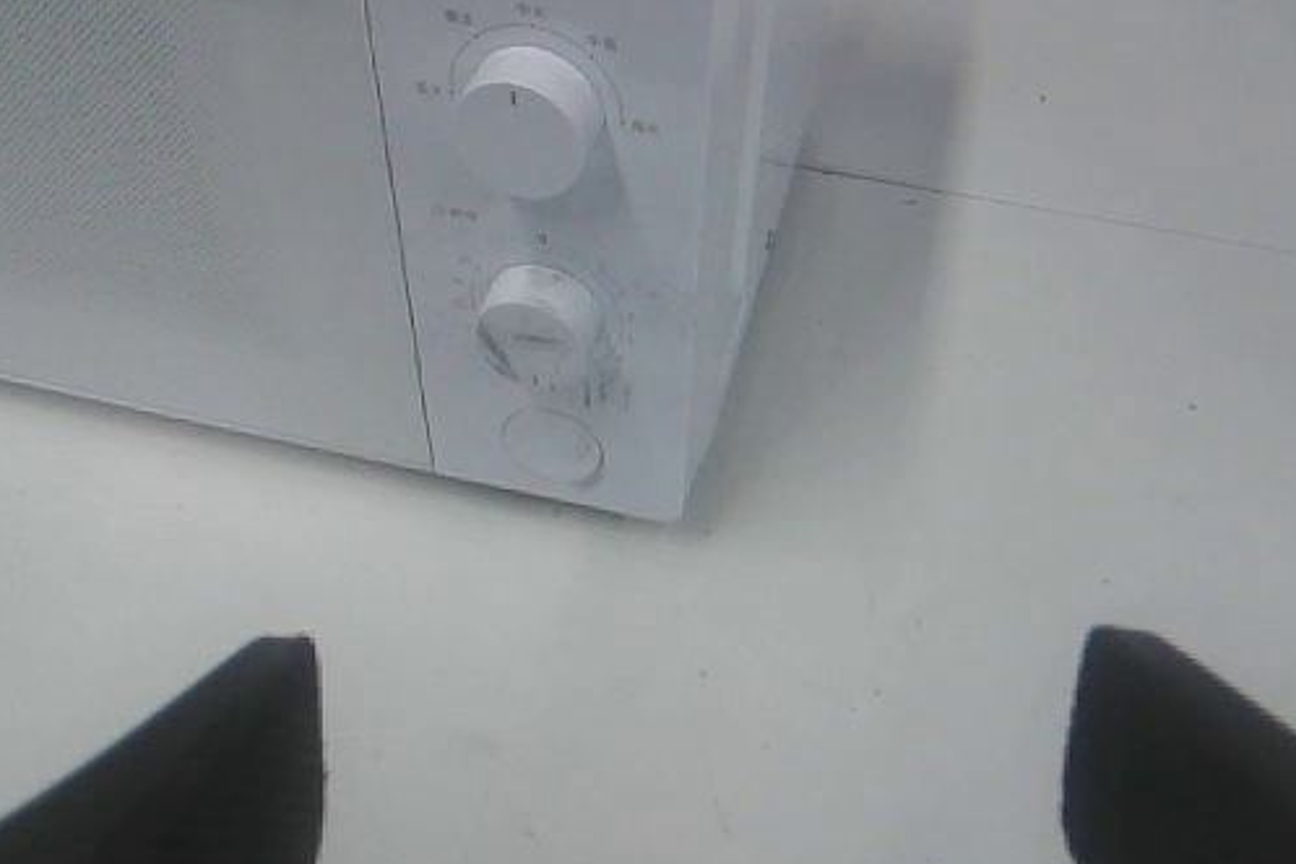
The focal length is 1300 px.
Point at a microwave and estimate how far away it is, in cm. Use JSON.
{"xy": [370, 136], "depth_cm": 37.0}
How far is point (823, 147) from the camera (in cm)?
65.4
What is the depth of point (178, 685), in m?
0.428
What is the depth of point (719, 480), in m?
0.499
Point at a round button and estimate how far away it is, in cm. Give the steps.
Location: (526, 113)
Opposite edges: (494, 189), (559, 58)
Size in the image = √((559 - 494)² + (189 - 58)²) = 146 px
Actual size ≈ 4.0 cm
Distance = focal length × actual size / size in the image = 1300 × 4.0 / 146 = 35.6 cm
